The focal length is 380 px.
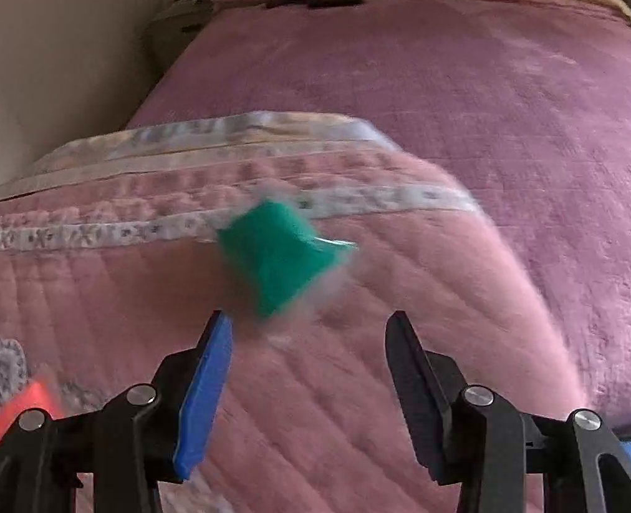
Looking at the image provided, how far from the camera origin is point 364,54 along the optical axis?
76.6 centimetres

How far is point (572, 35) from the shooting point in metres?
0.848

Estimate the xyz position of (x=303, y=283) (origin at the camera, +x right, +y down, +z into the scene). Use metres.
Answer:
(-0.005, 0.012, 0.167)

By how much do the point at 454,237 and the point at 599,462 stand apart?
0.486 feet

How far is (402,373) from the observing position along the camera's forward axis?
0.088 metres

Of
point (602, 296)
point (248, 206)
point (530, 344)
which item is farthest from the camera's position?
point (602, 296)

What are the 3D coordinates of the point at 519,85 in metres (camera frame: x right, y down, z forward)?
(0.419, -0.341, 0.647)

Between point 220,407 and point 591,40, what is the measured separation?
1340 millimetres

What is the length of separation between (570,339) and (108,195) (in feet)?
1.470

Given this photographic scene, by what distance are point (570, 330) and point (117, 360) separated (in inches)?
16.20

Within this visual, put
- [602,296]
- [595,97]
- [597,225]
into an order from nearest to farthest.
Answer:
[602,296], [597,225], [595,97]

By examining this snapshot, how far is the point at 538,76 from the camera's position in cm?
67.1

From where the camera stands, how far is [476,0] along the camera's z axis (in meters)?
1.036

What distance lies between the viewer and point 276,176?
0.227 metres

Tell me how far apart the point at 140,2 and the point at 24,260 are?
2.032 metres

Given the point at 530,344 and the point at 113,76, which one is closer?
the point at 530,344

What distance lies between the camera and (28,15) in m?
0.869

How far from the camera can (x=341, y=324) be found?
169 mm

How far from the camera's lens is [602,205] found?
17.14 inches

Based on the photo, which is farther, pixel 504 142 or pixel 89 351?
pixel 504 142

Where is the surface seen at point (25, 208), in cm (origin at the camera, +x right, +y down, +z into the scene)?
(-23.9, -3.5, 24.9)

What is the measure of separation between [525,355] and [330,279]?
0.320 feet

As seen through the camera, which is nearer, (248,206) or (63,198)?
(248,206)
